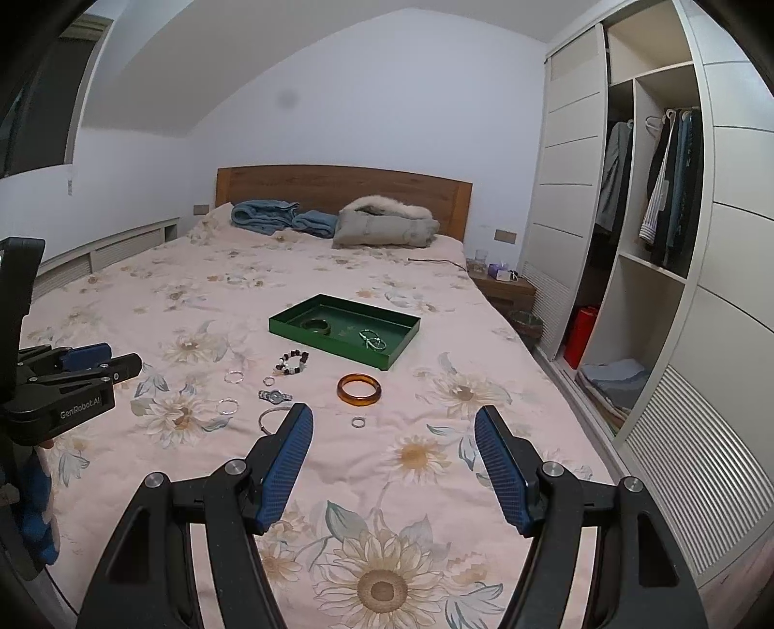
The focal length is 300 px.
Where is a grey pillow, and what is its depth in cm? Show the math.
Pixel: (356, 228)
Edges: (336, 228), (439, 228)
Size in pixels = 439 - 336 = 103 px
Physical size ≈ 55.8 cm
Depth = focal length * physical size / size in pixels = 300 * 55.8 / 103 = 162.5 cm
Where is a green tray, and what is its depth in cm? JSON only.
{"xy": [348, 317], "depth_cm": 77.3}
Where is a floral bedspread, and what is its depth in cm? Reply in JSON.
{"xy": [393, 533], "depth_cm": 27.4}
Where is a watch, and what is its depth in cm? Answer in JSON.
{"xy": [275, 396], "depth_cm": 45.5}
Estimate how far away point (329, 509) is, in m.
0.29
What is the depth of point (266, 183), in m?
1.80
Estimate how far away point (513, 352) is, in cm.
70.4
